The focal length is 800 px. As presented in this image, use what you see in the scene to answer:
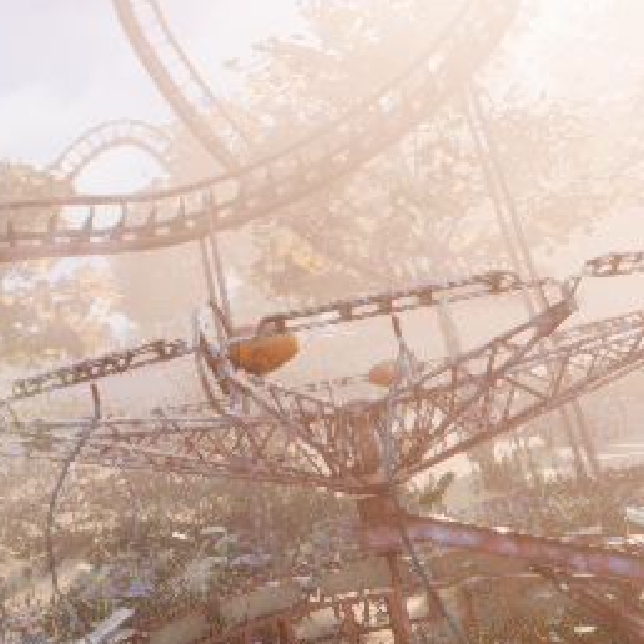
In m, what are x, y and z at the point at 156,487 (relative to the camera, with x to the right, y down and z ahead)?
(-7.10, 6.62, 33.88)

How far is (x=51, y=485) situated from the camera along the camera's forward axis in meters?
37.9

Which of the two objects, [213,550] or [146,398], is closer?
[213,550]

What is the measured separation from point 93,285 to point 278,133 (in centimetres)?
1276

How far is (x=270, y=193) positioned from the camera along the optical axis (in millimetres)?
21306

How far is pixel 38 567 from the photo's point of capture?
2549 cm

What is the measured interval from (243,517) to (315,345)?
176ft

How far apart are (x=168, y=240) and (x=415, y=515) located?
1198 centimetres

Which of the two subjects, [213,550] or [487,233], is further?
[487,233]

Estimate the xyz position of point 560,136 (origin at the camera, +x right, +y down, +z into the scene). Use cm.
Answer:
(777, -649, 2826)

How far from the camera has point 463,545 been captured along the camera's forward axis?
35.0 feet

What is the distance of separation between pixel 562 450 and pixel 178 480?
15.4 m

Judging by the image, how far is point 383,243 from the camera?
3146cm

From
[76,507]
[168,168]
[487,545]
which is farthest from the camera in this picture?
[168,168]

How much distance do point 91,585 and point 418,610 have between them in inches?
412

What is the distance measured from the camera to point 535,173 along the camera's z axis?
32370 mm

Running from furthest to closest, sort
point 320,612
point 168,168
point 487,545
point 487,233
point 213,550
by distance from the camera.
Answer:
1. point 168,168
2. point 487,233
3. point 213,550
4. point 320,612
5. point 487,545

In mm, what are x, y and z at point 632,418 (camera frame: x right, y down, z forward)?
(11966, 3379, 36463)

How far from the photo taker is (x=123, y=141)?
2145 inches

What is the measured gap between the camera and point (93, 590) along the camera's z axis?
933 inches

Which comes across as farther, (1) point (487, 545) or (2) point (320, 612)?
(2) point (320, 612)

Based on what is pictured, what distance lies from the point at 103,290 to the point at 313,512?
2359 cm

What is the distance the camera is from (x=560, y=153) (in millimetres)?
34226
